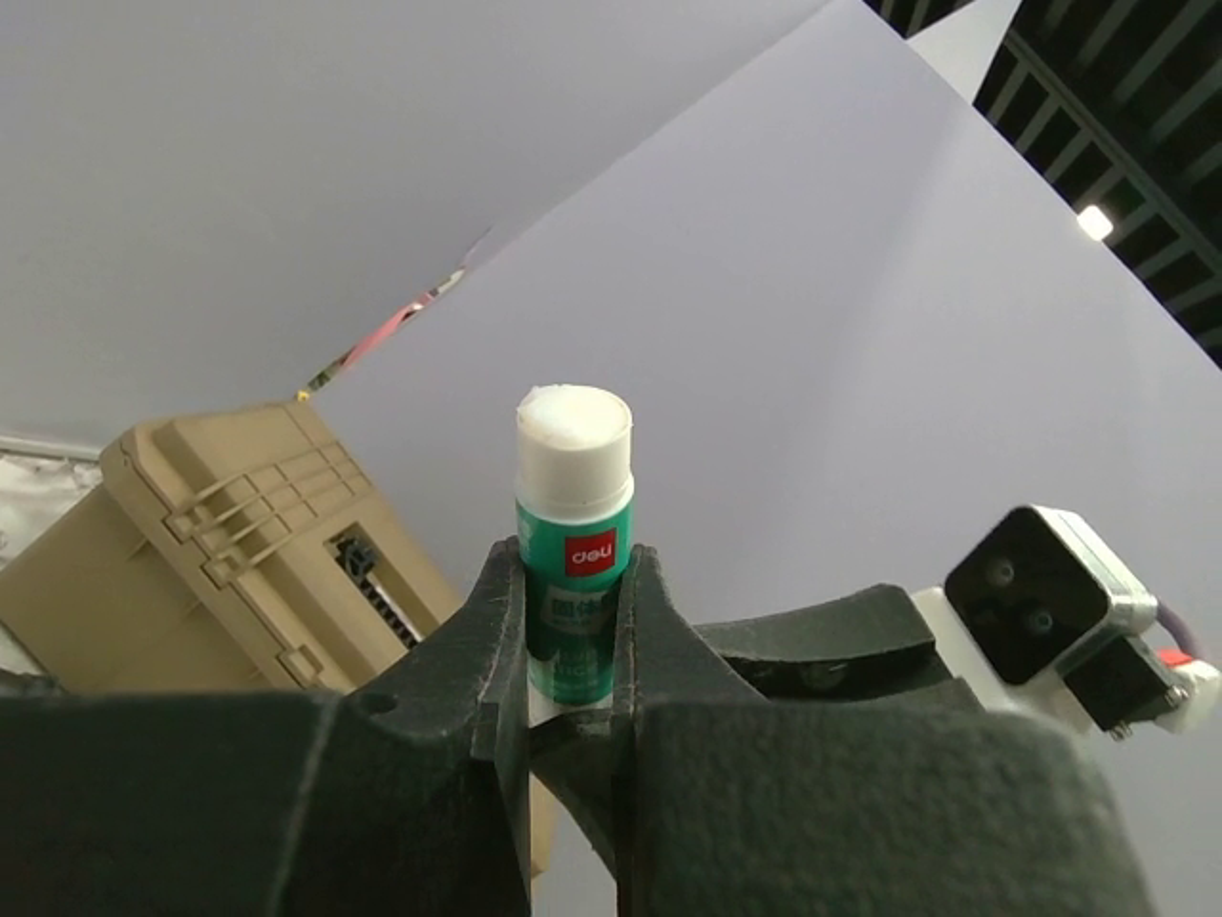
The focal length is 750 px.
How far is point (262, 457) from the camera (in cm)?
56.2
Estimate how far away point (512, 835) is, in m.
0.065
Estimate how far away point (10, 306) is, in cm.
56.5
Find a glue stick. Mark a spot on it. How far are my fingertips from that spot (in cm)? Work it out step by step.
Where the fingertips would meet: pixel (583, 562), depth ≈ 14.9 cm
Glue stick: pixel (575, 428), depth ≈ 11.1 cm
Ahead = object depth - fingertip depth = 11.1 - 14.9 = -3.8 cm
Right of the fingertips ≈ 0.1 cm
Down from the fingertips ≈ -2.5 cm
Total distance = sqrt(ahead^2 + right^2 + down^2) = sqrt((-3.8)^2 + 0.1^2 + (-2.5)^2) = 4.5 cm
